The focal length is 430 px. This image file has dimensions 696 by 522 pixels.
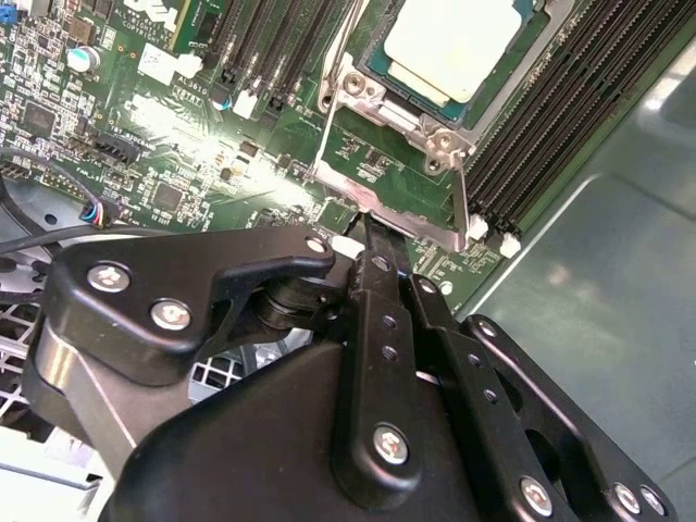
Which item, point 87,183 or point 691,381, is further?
point 87,183

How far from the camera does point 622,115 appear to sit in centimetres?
19.3

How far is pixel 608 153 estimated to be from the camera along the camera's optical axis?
0.195 metres

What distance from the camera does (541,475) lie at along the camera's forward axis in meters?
0.070

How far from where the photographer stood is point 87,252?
71mm

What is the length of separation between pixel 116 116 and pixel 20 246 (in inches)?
2.80

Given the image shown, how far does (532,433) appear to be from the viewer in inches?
3.90

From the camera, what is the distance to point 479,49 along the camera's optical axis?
6.61 inches

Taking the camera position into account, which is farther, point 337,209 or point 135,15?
point 337,209

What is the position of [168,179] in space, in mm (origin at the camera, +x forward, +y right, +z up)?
(196, -81, 36)

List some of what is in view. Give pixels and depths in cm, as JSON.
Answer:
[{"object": "cpu", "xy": [451, 45], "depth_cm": 16.6}]

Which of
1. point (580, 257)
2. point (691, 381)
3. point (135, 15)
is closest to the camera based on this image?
point (691, 381)

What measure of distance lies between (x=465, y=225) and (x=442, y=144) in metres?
0.037

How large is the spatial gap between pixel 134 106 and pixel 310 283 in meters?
0.126

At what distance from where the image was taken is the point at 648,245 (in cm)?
15.9

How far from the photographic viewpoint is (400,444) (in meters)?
0.063

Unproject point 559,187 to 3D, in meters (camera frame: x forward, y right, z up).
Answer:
(0.208, 0.104, 0.035)
